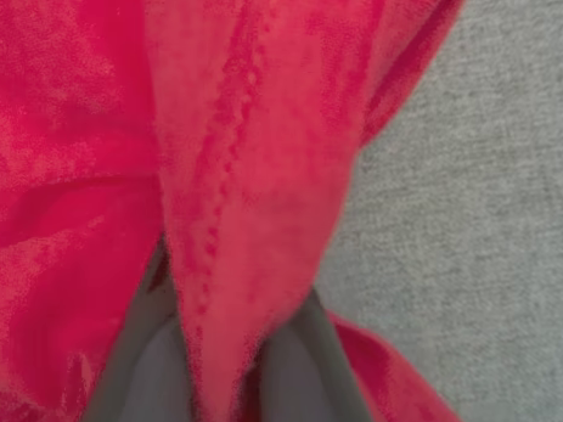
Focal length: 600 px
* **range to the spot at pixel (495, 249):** 5.0 inches
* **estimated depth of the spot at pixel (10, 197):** 4.4 inches
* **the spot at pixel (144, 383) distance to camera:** 2.6 inches
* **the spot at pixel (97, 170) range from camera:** 4.4 inches
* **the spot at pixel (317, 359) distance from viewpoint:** 2.8 inches
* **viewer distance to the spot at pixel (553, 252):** 5.0 inches
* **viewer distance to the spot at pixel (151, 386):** 2.7 inches
